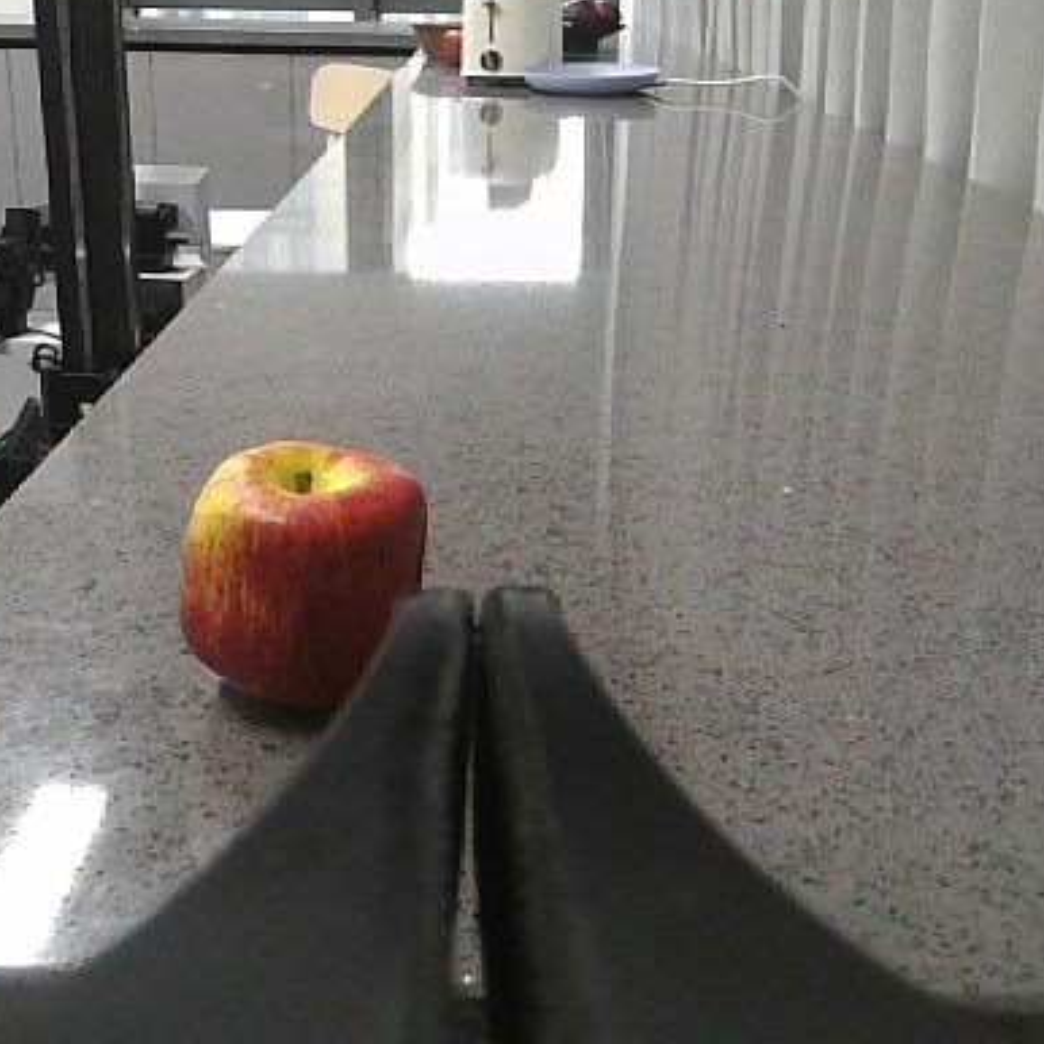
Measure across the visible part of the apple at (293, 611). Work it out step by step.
Physical span ≈ 7.5 cm
Endpoints: (277, 707), (321, 445)
Apparent span = √((321 − 277)² + (707 − 445)²) = 266 px
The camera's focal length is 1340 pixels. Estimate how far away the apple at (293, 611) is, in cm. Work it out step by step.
Distance from the camera = focal length × physical span ÷ apparent span = 1340 × 7.5 ÷ 266 = 37.8 cm
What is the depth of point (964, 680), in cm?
40.3
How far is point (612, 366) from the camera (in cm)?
71.3
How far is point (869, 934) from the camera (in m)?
0.30
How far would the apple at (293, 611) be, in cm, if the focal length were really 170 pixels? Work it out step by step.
Distance from the camera = focal length × physical span ÷ apparent span = 170 × 7.5 ÷ 266 = 4.8 cm
